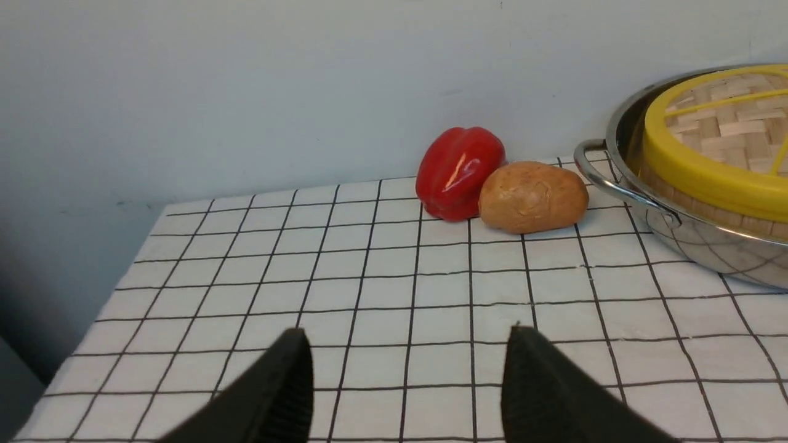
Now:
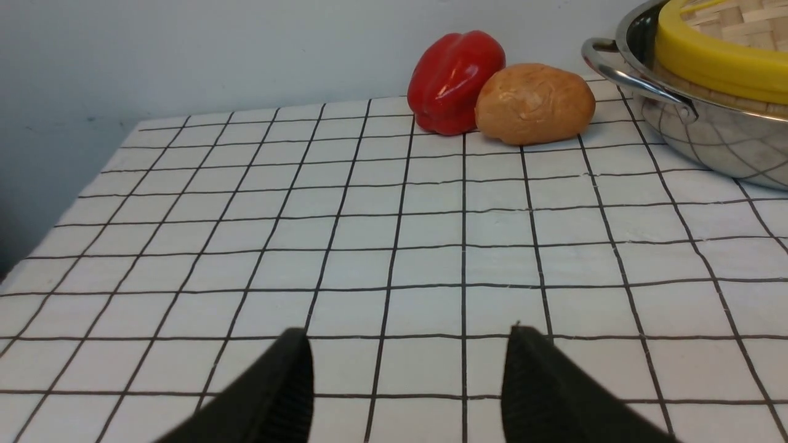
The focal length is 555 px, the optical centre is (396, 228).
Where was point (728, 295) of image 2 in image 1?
[711, 396]
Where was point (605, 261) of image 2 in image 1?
[601, 360]
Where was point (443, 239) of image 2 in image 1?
[453, 333]
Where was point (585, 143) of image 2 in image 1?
[581, 231]
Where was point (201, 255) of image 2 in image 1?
[232, 351]
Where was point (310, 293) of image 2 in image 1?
[334, 393]
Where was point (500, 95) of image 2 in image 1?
[501, 193]
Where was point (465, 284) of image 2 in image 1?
[475, 384]
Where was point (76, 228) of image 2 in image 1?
[116, 323]
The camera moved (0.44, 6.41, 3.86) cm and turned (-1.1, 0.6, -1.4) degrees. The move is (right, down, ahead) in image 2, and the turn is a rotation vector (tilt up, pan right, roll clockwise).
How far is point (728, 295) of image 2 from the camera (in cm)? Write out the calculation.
Same point in image 1: (711, 396)
Lens distortion: small
With the camera's turn undone = (711, 396) rotated by (1.1, -0.6, 1.4) degrees = (698, 391)
Parallax in y = 391 - 295 = 96 px
Pixels from centre = 391 - 228 = 163 px
Depth = (focal length · move down - pixels from centre · move ahead) / parallax = (555 · 6.41 - 163 · 3.86) / 96 = (3557.55 - 629.18) / 96 = 2928.37 / 96 = 30.5 cm
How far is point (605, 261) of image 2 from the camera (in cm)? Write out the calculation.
Same point in image 1: (601, 360)
Lens distortion: small
With the camera's turn undone = (601, 360) rotated by (1.1, -0.6, 1.4) degrees = (590, 353)
Parallax in y = 353 - 261 = 92 px
Pixels from centre = 353 - 228 = 125 px
Depth = (focal length · move down - pixels from centre · move ahead) / parallax = (555 · 6.41 - 125 · 3.86) / 92 = (3557.55 - 482.5) / 92 = 3075.05 / 92 = 33.4 cm
